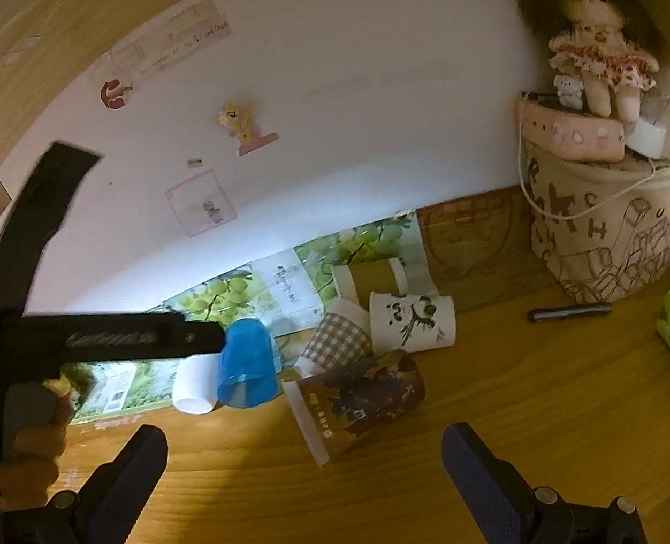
**Compute the depth of pixel (187, 222) in camera coordinates.
A. 99.9cm B. 61.5cm C. 37.9cm D. 162.1cm**
C

**Compute the depth of pixel (500, 85) in camera coordinates.
A. 49.3cm B. 30.4cm**
B

**Compute the depth of pixel (167, 175) in camera coordinates.
A. 34.3cm B. 109.4cm C. 74.3cm D. 50.5cm**
A

**Compute the depth of pixel (218, 304) in camera coordinates.
A. 45.0cm B. 31.4cm**
A

